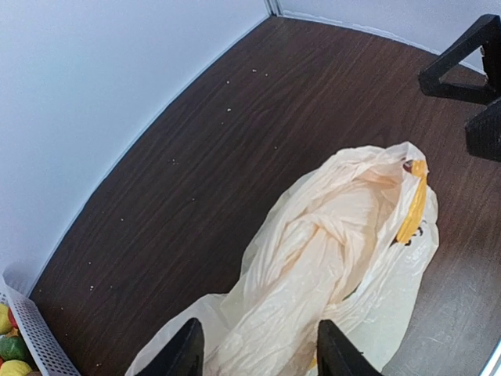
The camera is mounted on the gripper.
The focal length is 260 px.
With depth held fixed, what translation aligns the gripper with the white slotted basket seen at (52, 362) in cm?
left by 33.3 centimeters and down by 27.3 centimeters
With depth held fixed, what translation aligns the gripper with the plastic bag seen at (331, 254) in cm?
right by 3.2 centimeters and up by 1.6 centimeters
gripper pushed 3 centimeters where it points... still short of the white slotted basket seen at (52, 362)?
yep
how far ahead along the gripper direction is the plastic bag seen at (331, 254)
In cm, please.
2.9 centimeters
